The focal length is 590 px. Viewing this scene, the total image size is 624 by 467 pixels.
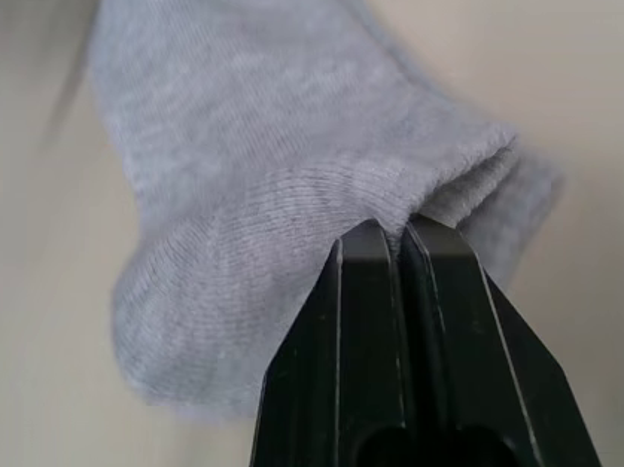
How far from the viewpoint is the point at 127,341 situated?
137 mm

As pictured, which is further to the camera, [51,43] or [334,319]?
[51,43]

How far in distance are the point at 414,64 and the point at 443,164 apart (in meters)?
0.061

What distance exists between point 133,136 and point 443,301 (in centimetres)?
14.2

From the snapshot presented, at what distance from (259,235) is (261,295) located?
0.011 meters

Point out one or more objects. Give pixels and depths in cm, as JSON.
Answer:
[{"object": "sock cuff", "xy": [255, 222], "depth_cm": 11.3}]

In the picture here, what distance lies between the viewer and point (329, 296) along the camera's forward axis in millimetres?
70

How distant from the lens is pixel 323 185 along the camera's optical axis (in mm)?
102

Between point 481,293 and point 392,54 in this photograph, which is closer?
point 481,293

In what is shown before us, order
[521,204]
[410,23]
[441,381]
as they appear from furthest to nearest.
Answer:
1. [410,23]
2. [521,204]
3. [441,381]

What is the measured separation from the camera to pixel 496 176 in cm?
10.9

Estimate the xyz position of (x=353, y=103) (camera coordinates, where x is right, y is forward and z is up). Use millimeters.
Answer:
(10, 139, 32)

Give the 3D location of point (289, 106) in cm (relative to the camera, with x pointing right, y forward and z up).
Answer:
(-0.6, 14.8, 3.3)

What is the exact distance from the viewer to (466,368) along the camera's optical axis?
0.060 metres

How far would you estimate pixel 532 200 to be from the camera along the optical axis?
11.4 centimetres

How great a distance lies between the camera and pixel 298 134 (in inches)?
5.47

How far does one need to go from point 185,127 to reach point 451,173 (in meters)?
0.096

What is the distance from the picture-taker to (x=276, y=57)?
0.161 m
